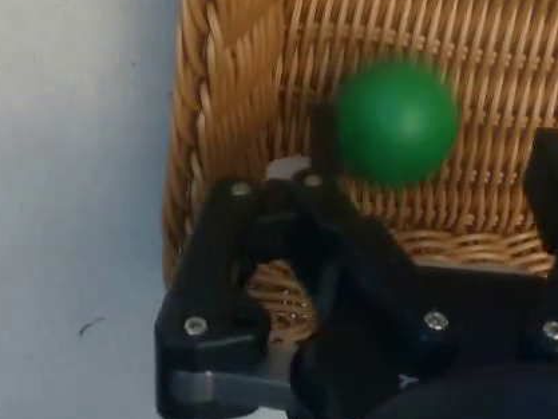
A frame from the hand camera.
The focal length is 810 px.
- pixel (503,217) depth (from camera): 33 centimetres
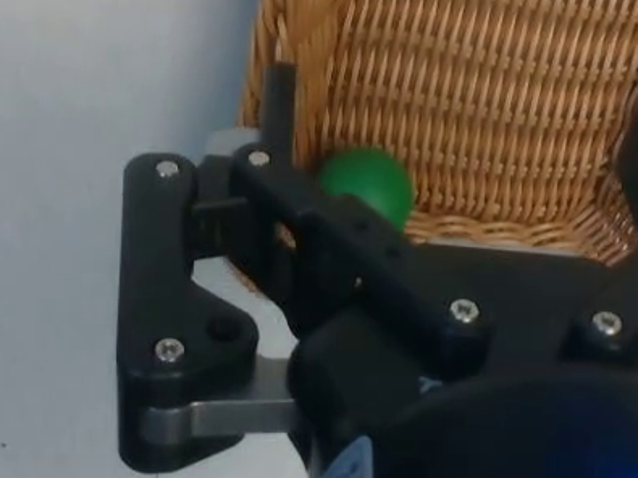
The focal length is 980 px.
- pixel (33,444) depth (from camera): 54 centimetres
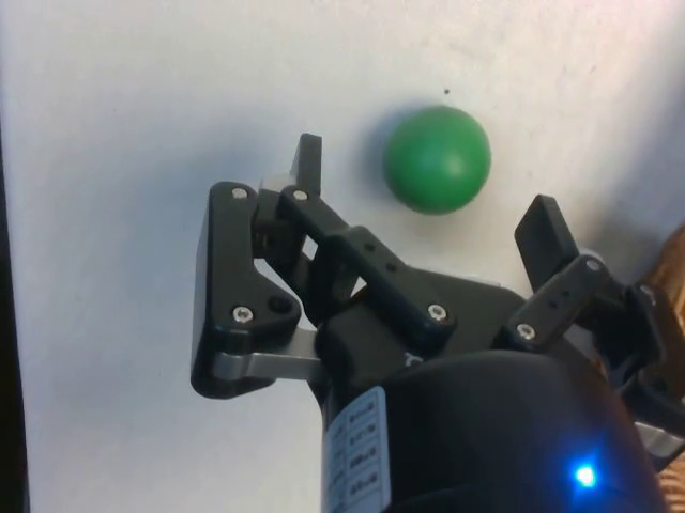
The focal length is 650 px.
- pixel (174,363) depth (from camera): 37 centimetres
